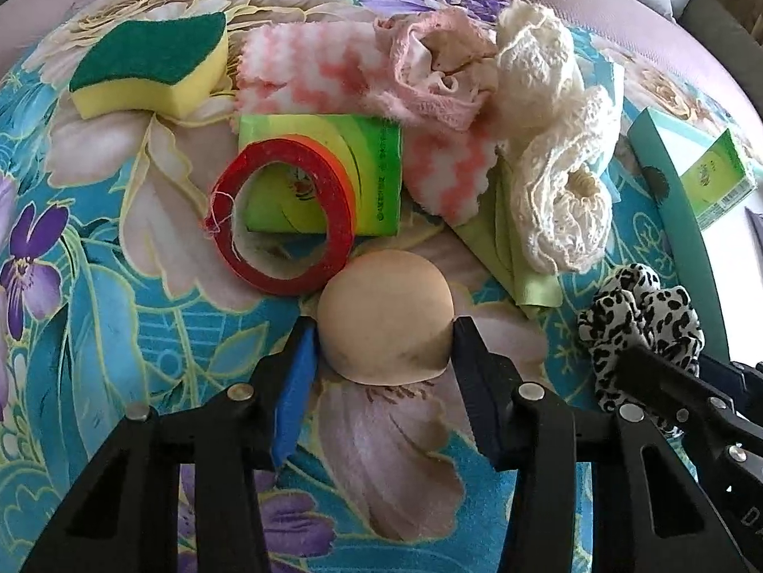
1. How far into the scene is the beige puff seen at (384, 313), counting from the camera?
about 12 centimetres
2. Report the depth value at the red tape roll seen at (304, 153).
about 11 centimetres
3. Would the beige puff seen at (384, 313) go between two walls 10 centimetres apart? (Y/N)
Y
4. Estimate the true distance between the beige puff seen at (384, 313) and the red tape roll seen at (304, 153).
about 6 centimetres
